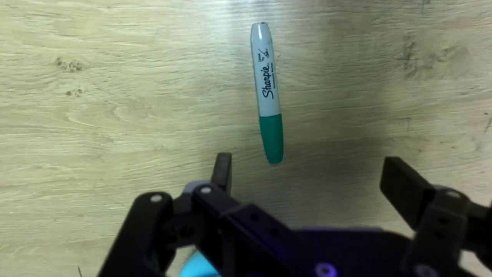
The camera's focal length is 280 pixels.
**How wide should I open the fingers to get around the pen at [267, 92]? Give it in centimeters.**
about 2.1 centimeters

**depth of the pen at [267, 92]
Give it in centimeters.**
about 27.5 centimeters

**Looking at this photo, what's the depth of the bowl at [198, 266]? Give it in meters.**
about 0.323 meters

